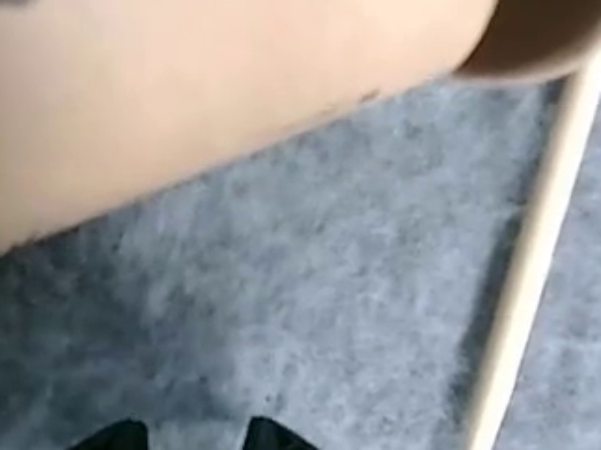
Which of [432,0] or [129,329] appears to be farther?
[129,329]

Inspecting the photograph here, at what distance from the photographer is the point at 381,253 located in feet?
0.450

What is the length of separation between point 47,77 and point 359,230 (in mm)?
71

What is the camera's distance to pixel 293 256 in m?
0.134

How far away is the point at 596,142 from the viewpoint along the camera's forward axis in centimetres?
14.5

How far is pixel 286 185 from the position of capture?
0.442 feet

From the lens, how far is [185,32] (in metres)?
0.080

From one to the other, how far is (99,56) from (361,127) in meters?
0.067

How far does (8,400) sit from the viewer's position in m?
0.125

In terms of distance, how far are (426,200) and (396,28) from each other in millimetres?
49

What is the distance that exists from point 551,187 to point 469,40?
0.044 meters

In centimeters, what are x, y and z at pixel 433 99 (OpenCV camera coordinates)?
(2.1, -2.0, 14.0)

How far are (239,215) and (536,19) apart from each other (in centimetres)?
5.1

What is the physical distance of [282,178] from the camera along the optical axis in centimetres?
13.5

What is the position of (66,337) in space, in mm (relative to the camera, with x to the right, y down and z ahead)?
(-36, 17, 127)

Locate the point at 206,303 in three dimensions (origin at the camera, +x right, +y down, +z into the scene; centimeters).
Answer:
(-1.5, 1.2, 13.1)

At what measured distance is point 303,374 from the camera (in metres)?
0.134

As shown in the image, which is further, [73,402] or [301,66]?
[73,402]

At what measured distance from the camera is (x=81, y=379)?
5.00 inches

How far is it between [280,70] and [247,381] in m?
0.060

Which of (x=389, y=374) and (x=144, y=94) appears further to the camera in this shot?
(x=389, y=374)
